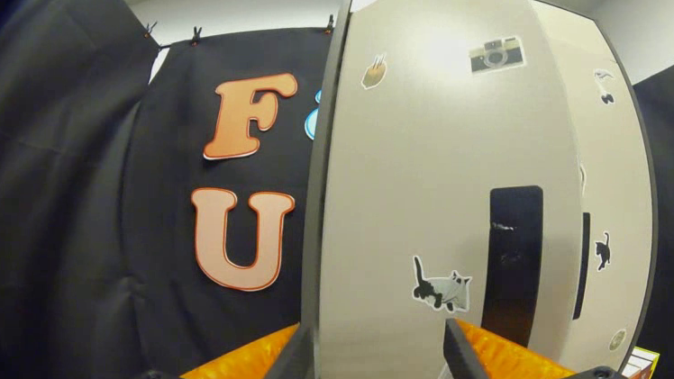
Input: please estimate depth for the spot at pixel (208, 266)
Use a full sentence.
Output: As far as I can tell, the spot at pixel (208, 266) is 803 mm from the camera.
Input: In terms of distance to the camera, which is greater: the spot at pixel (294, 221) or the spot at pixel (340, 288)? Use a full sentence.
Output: Given the spot at pixel (294, 221) and the spot at pixel (340, 288), the farther one from the lens is the spot at pixel (294, 221).
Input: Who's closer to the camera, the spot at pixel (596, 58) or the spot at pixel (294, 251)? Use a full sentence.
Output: Of the spot at pixel (596, 58) and the spot at pixel (294, 251), nearest the camera position is the spot at pixel (596, 58).
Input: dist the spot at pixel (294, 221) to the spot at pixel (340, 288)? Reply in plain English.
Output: Straight-line distance, the spot at pixel (294, 221) to the spot at pixel (340, 288): 516 mm.
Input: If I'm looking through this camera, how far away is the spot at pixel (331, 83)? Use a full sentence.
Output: Looking through the camera, the spot at pixel (331, 83) is about 369 mm away.
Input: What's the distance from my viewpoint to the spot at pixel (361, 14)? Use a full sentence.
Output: The picture puts the spot at pixel (361, 14) at a depth of 378 mm.
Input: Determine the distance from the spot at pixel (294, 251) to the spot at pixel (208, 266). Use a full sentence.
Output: The real-world distance between the spot at pixel (294, 251) and the spot at pixel (208, 266) is approximately 287 mm.
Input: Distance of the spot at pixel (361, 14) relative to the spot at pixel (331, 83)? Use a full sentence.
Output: The segment joining the spot at pixel (331, 83) and the spot at pixel (361, 14) has a length of 155 mm.
